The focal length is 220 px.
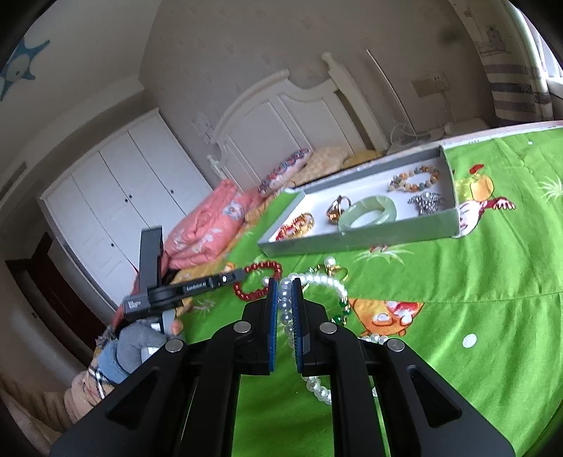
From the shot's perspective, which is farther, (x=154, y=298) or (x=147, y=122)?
(x=147, y=122)

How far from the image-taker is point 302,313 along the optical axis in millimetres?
85

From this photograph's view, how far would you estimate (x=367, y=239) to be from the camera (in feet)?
0.734

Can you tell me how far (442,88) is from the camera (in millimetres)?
592

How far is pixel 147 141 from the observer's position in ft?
6.170

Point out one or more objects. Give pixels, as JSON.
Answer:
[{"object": "red bracelet", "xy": [266, 264]}, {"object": "pale jade bangle", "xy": [369, 211]}, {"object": "white pearl necklace", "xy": [328, 281]}]

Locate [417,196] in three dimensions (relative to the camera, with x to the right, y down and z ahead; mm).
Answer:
(166, -45, 232)

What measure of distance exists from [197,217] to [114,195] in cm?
137.5

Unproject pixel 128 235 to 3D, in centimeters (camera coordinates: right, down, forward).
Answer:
(-156.3, 3.3, 177.8)

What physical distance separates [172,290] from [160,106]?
258.4cm

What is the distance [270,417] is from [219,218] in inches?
45.64

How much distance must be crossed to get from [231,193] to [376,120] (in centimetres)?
95.7

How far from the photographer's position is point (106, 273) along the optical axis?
5.244 feet

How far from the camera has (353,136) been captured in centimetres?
102.7

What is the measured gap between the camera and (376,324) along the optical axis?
0.494 ft

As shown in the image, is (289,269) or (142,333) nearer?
(142,333)

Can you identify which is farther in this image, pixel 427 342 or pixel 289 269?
pixel 289 269

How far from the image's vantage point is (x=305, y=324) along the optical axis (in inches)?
3.06
